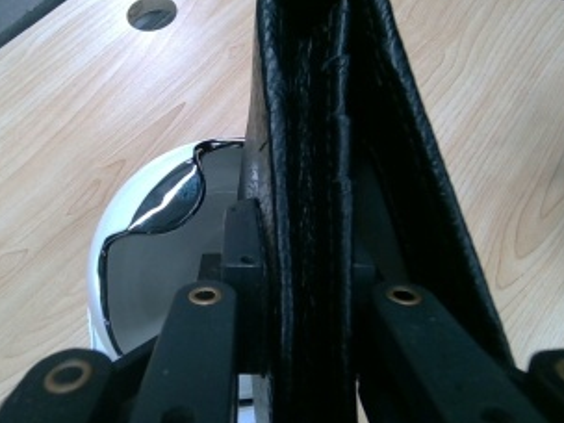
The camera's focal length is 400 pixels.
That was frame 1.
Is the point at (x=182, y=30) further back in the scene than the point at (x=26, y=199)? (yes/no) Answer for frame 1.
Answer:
yes
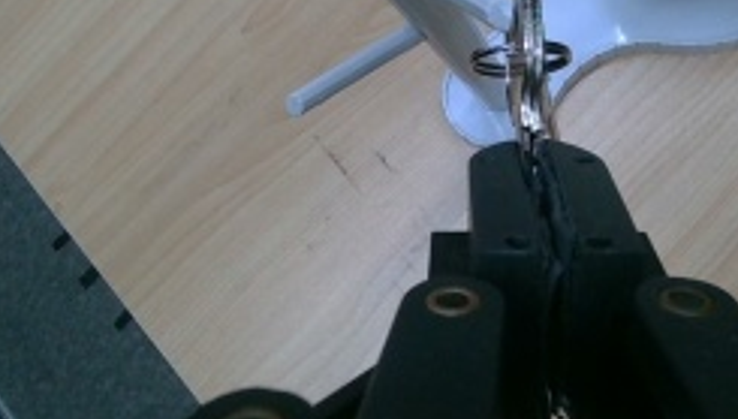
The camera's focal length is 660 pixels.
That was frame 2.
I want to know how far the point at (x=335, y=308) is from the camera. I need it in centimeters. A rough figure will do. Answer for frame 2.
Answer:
36 centimeters
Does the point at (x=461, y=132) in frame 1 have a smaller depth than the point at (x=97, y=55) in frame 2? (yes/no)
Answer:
yes
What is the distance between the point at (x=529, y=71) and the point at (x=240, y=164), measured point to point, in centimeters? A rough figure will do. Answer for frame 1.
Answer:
31 centimeters
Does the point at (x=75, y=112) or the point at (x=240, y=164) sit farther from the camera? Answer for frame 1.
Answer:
the point at (x=75, y=112)
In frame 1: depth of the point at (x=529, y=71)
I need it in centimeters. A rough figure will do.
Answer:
37 centimeters
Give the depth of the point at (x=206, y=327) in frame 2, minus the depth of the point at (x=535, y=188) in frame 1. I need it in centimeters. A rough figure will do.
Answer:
7 centimeters
